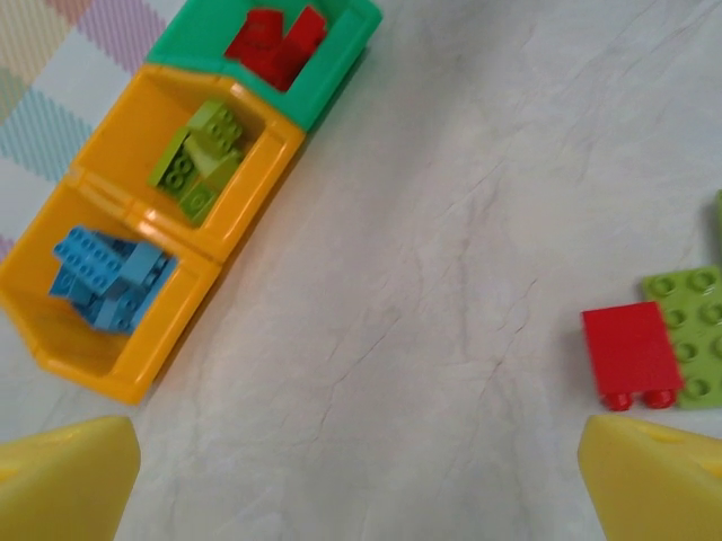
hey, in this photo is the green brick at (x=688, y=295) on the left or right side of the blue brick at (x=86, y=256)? right
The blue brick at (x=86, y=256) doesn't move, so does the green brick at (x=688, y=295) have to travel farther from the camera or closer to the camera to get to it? farther
